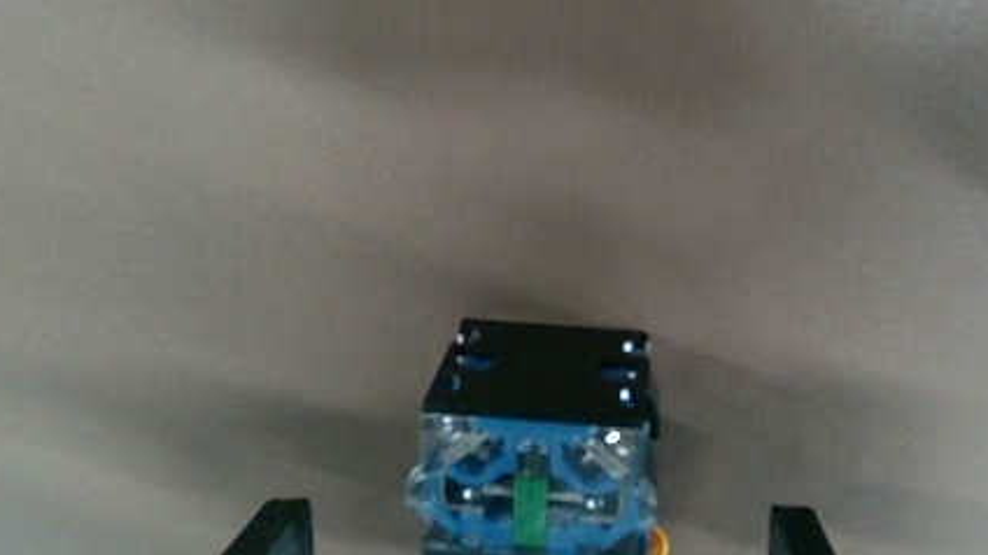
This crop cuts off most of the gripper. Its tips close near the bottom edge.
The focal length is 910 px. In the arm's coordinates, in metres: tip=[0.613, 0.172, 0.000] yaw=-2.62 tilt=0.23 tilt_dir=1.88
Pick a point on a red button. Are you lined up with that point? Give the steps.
Red button: pixel (534, 514)
Spot straight below the gripper: (547, 534)
Offset right in the image ~ 0.002 m
Offset up in the image ~ 0.023 m
Image right, in the arm's axes = (cos(yaw), sin(yaw)) = (cos(-2.62), sin(-2.62)) = (-0.867, -0.498)
Image up, in the arm's axes = (-sin(yaw), cos(yaw)) = (0.498, -0.867)
Move = offset right * image right + offset up * image up = 0.002 * (-0.867, -0.498) + 0.023 * (0.498, -0.867) = (0.010, -0.021) m
New position = tip + move = (0.613, 0.172) + (0.010, -0.021) = (0.623, 0.151) m
Distance to move = sqrt(0.010**2 + (-0.021)**2) = 0.023 m
Lined up (within 0.02 m)? 0.023 >= 0.02, so no
